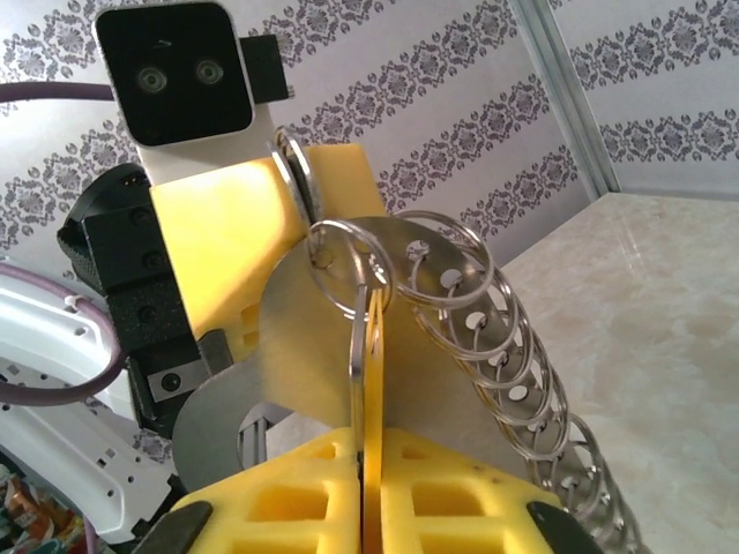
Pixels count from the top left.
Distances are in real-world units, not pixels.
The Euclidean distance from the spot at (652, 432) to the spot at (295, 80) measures 0.62 m.
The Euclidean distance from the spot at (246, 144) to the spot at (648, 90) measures 0.68 m.
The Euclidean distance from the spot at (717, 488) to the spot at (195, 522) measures 0.39 m.
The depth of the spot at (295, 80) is 0.67 m.
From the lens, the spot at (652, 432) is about 0.38 m away.
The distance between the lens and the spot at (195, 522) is 0.06 m.
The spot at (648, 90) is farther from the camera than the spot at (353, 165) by 0.53 m.
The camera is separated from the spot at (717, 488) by 0.32 m.
